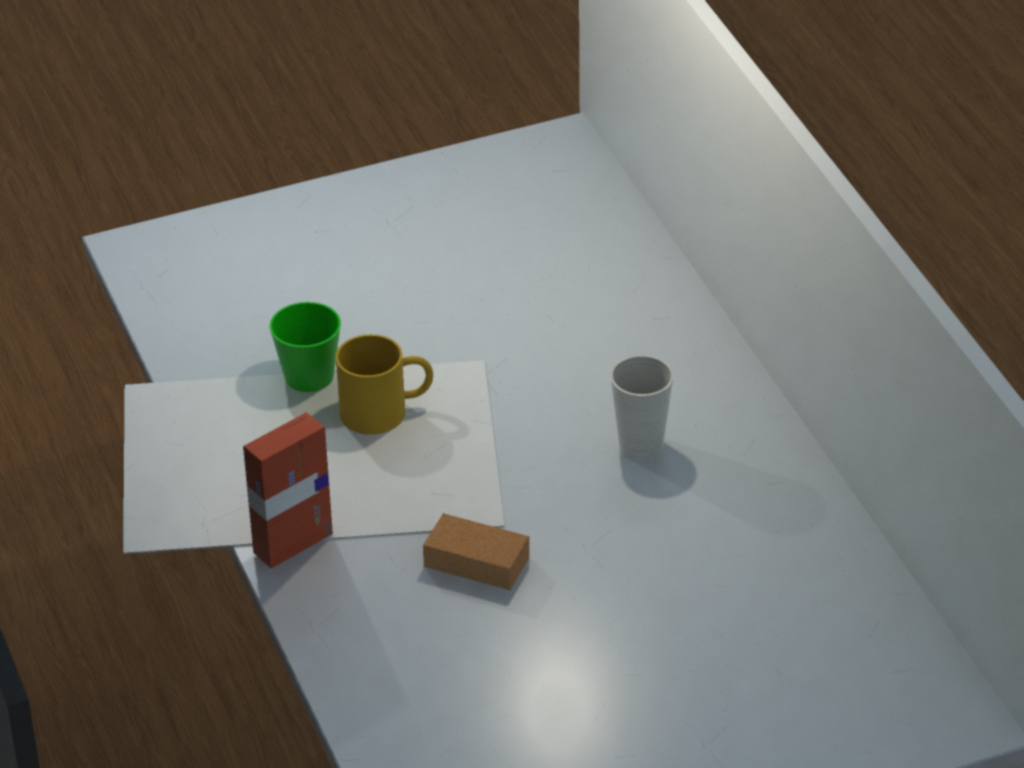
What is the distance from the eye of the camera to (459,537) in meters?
3.752

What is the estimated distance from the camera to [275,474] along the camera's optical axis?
3.683m

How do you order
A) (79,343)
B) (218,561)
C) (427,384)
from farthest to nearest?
(79,343) > (218,561) > (427,384)

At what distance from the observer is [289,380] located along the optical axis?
3.998 metres

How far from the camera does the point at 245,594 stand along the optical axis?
476.4 cm

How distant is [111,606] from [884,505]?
1426mm

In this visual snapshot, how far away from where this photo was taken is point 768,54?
578.5 cm

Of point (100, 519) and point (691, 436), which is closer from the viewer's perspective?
point (691, 436)

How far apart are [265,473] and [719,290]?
28.67 inches

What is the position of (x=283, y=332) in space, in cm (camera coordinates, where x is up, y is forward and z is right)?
(6.3, 400.6, -28.1)

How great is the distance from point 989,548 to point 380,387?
793 millimetres

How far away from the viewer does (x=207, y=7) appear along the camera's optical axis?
5930mm

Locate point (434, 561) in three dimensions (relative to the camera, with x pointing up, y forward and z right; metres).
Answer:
(-0.205, 3.753, -0.089)

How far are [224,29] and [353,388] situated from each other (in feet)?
6.910

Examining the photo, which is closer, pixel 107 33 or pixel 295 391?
pixel 295 391

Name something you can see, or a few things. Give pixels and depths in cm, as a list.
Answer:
- cup (641, 405): 382.7 cm
- mug (375, 383): 388.8 cm

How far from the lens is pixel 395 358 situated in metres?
3.942

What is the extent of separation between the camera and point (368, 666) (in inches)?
143.53
